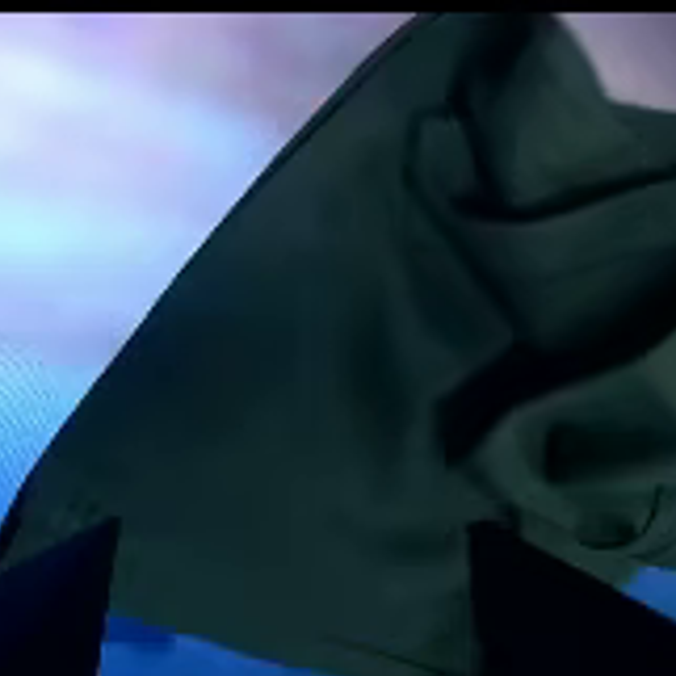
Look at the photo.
- the spot at (x=338, y=673) distance to camera (inches): 13.2
- lens-to-spot at (x=476, y=254) distance (inches): 11.9
- the spot at (x=673, y=98) observed depth (inches): 12.8
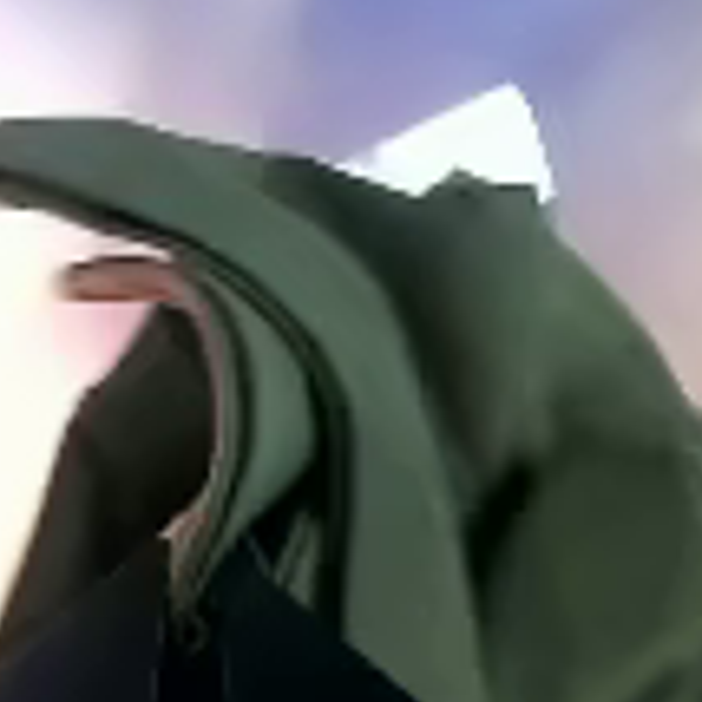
- the spot at (x=3, y=495) distance to camera (inches): 14.9
- lens-to-spot at (x=167, y=36) distance (inches): 15.9
- the spot at (x=186, y=55) observed depth (inches): 16.0
